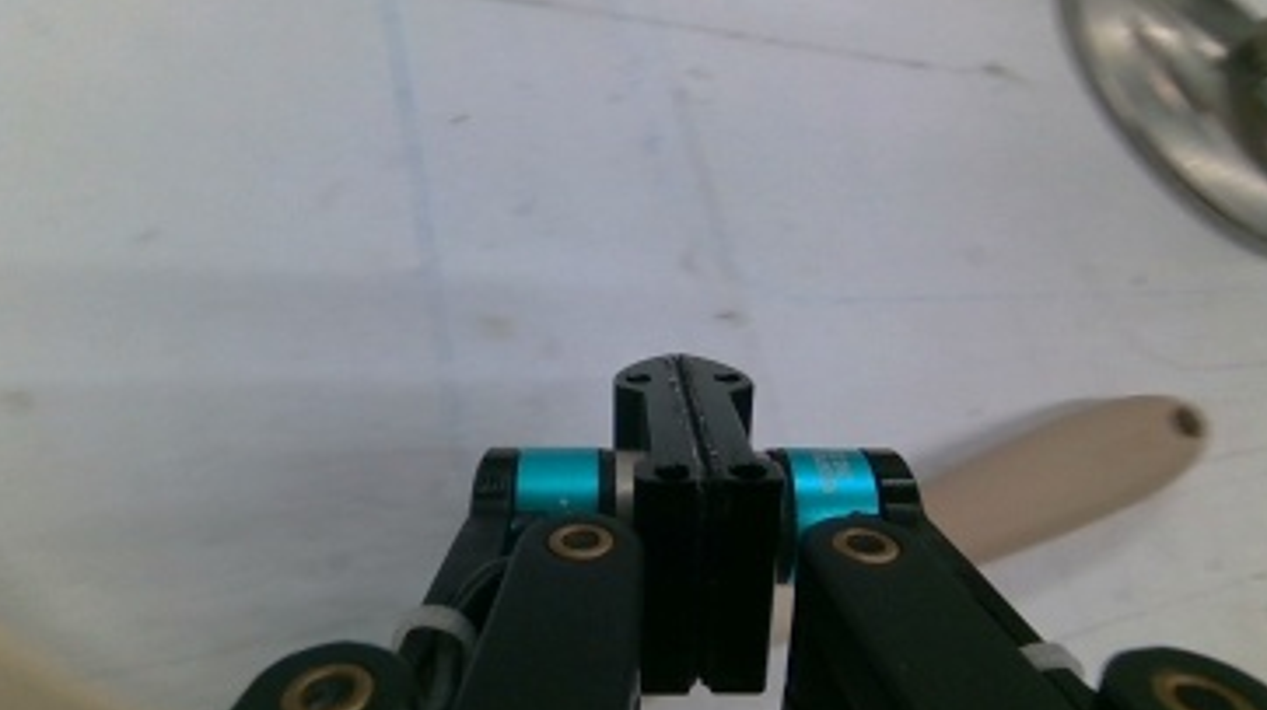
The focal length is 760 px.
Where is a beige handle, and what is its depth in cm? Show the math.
Pixel: (1090, 463)
Opposite edges: (1045, 423), (1089, 518)
Size in the image = sqrt((1089 - 1045)^2 + (518 - 423)^2) = 105 px
Actual size: about 2.4 cm
Depth = focal length * actual size / size in the image = 760 * 2.4 / 105 = 17.4 cm
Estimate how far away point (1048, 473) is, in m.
0.170
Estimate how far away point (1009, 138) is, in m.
0.226
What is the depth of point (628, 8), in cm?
18.3
